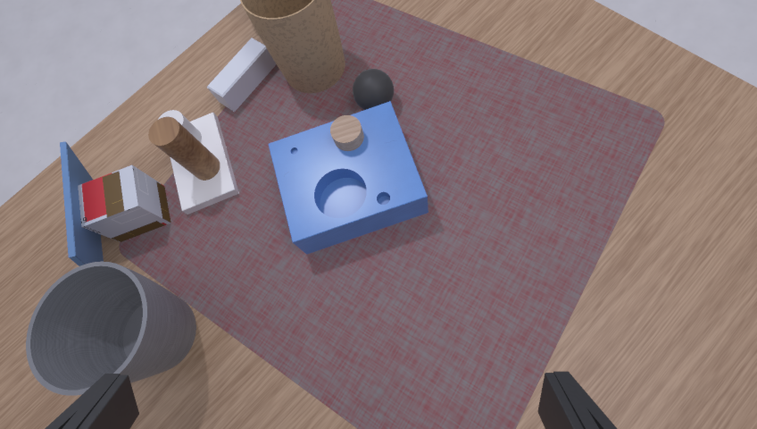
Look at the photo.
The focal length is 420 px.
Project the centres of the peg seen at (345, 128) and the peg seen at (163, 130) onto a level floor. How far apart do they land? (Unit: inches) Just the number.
6

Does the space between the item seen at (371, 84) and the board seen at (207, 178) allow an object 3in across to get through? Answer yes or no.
yes

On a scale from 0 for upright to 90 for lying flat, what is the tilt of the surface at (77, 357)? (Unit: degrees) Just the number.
8

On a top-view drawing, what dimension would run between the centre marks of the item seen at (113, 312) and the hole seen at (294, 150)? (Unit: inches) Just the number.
8

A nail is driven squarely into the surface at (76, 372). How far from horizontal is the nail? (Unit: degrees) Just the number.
7

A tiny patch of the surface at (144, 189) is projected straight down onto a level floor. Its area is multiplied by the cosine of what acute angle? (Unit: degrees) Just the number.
90

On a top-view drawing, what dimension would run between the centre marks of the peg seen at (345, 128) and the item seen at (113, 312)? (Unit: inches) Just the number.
9

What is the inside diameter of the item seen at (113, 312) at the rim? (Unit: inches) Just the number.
3

